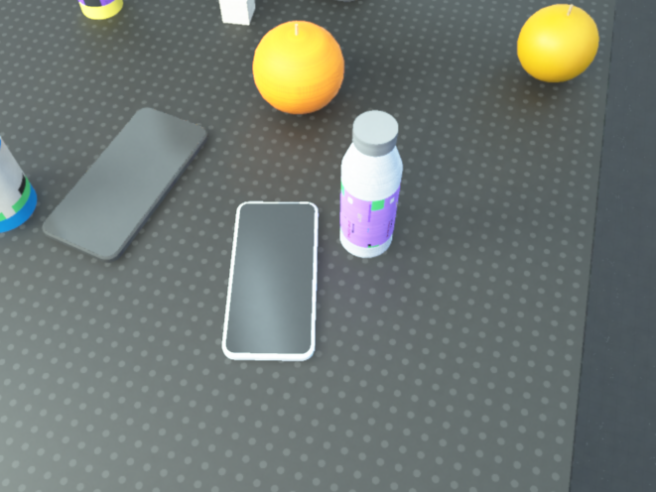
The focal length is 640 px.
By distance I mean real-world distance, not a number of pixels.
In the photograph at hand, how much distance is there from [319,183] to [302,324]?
143 millimetres

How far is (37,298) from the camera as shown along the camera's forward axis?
509mm

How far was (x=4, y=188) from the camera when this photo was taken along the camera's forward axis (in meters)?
0.51

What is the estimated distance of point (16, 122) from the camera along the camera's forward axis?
61.1 centimetres

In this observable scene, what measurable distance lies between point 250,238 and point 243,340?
0.301ft

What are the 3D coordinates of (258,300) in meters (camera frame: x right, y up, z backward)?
(-0.054, -0.042, -0.498)

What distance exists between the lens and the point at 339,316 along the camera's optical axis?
19.68 inches

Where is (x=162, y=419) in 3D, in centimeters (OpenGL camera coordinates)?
(-11.9, -12.5, -45.6)

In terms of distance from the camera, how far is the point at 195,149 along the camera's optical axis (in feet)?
1.91

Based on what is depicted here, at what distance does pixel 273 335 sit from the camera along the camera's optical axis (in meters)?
0.48

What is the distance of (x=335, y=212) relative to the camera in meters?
0.55

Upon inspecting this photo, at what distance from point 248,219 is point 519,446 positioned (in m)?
0.27

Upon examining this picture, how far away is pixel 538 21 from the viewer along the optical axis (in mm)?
595

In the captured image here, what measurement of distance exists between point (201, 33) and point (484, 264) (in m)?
0.39

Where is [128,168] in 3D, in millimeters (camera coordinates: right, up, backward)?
(-180, 70, -570)

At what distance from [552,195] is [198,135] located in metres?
0.32

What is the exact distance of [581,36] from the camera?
1.911 feet
